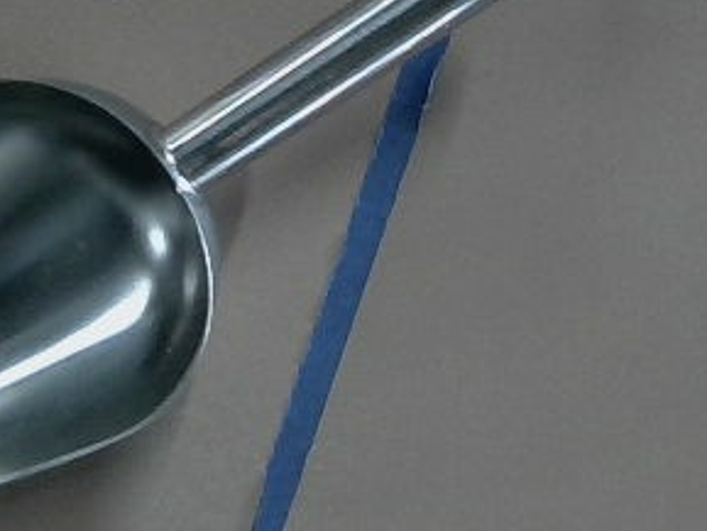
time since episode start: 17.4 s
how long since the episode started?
17.4 s
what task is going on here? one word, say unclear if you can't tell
Unclear
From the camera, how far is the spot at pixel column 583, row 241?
12.6 inches
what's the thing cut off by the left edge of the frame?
a metal scoop
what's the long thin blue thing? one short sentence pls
It's a flat blue strip that looks like tape or ribbon.
